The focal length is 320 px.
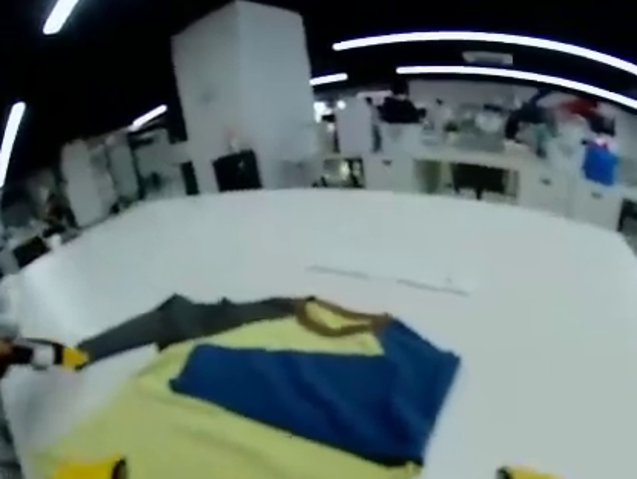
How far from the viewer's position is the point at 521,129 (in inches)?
182.81

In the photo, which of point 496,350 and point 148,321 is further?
point 148,321

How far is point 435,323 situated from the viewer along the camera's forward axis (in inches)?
15.42

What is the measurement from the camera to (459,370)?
0.305 metres

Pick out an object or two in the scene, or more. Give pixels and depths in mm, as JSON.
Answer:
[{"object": "garment", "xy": [260, 473], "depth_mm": 213}, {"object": "counter", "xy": [568, 366], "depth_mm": 278}, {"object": "collar", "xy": [341, 320], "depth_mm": 417}]

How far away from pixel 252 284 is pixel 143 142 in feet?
19.778

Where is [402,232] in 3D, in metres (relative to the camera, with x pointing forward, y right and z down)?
(0.719, 0.191, -0.020)

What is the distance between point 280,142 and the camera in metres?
2.805

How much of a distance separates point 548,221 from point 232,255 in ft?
2.805

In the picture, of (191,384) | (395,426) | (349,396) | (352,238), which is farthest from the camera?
(352,238)

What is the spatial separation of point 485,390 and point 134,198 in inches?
250.30

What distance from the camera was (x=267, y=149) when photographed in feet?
8.867

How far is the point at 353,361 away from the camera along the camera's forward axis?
0.338 meters

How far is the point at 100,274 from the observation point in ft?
2.482

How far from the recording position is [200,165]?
287.9 cm

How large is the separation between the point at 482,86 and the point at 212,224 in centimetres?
611.3

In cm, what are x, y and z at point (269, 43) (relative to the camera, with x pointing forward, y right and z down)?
(256.0, -41.0, -184.3)

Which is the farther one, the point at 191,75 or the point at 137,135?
the point at 137,135
